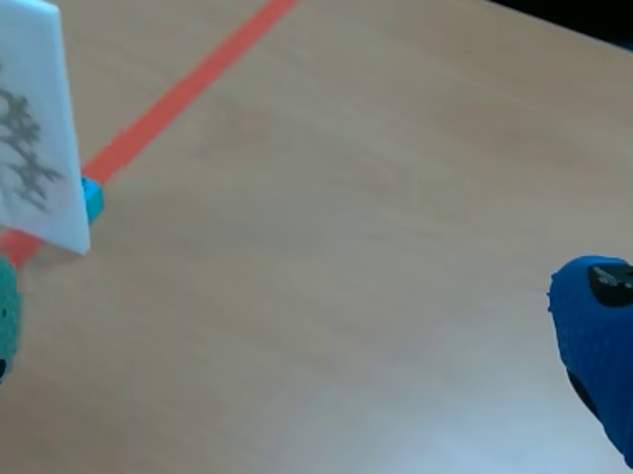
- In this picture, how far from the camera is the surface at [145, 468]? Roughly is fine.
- 30 centimetres.
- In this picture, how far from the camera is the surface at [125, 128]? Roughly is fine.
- 45 centimetres.
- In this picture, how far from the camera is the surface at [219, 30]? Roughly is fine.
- 54 centimetres.
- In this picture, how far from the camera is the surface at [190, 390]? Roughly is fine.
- 33 centimetres.
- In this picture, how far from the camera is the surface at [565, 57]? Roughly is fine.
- 58 centimetres.
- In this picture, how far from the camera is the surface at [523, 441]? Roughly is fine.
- 33 centimetres.
